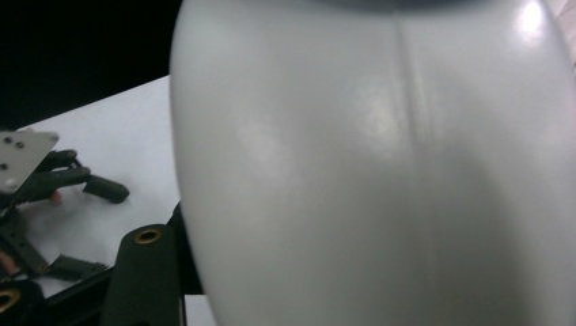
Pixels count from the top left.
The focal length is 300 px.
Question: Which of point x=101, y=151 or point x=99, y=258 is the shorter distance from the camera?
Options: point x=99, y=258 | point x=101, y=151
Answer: point x=99, y=258

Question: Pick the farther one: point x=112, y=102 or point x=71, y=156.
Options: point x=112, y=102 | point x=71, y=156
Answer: point x=112, y=102

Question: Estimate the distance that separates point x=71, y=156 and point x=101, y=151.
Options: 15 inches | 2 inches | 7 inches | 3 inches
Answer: 3 inches

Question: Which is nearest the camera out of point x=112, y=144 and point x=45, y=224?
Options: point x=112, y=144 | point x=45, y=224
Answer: point x=45, y=224

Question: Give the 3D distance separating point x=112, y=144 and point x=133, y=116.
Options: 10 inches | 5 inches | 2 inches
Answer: 2 inches

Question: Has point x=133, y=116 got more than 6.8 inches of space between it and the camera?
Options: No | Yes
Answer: Yes

